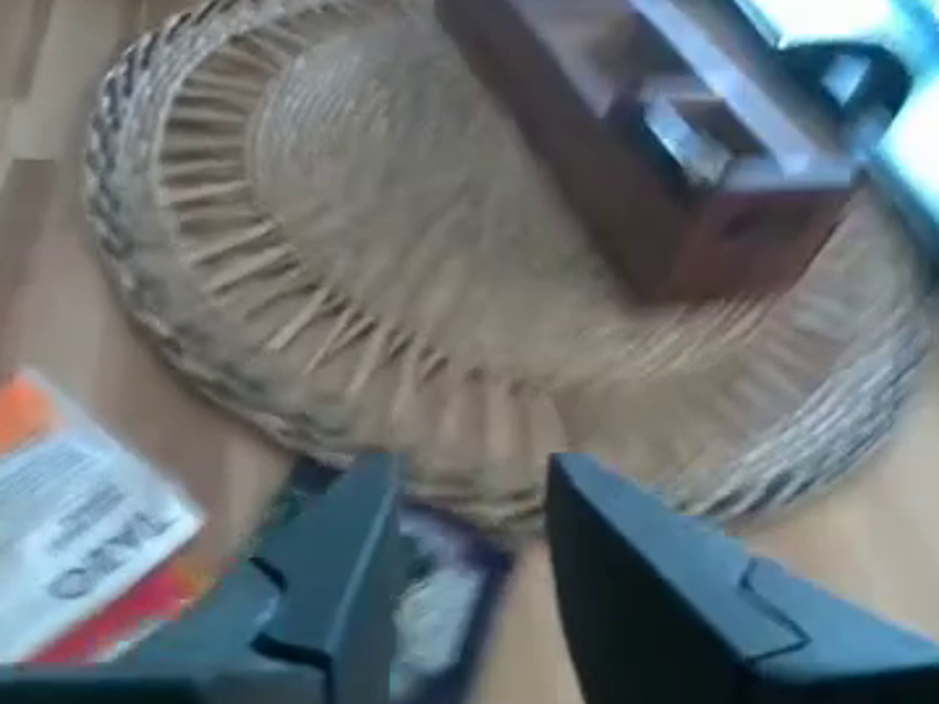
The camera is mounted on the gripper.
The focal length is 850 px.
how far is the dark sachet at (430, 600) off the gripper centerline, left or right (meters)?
Left: 0.004 m
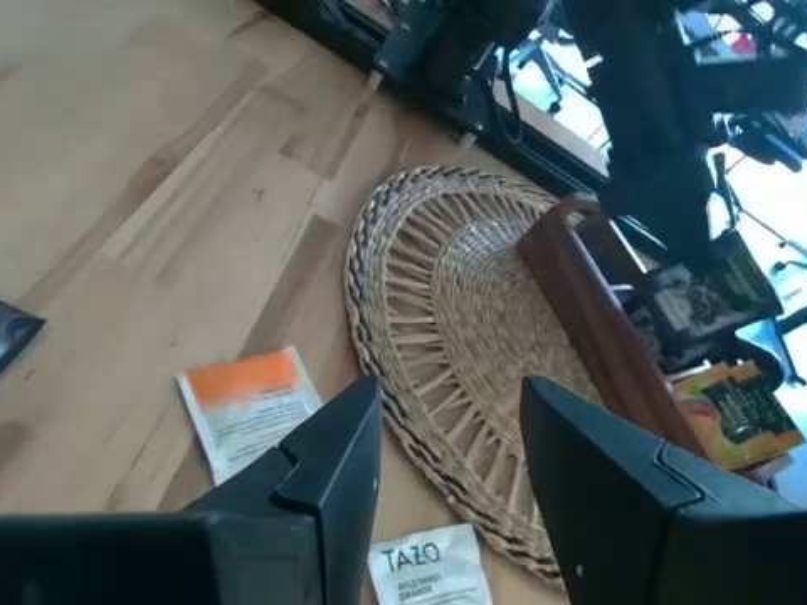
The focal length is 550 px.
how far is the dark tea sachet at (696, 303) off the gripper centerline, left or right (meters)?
Right: 0.197 m
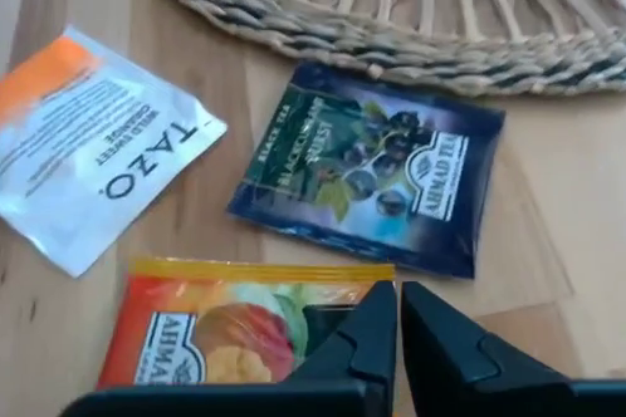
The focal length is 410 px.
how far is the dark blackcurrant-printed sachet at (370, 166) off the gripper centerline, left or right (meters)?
Left: 0.009 m
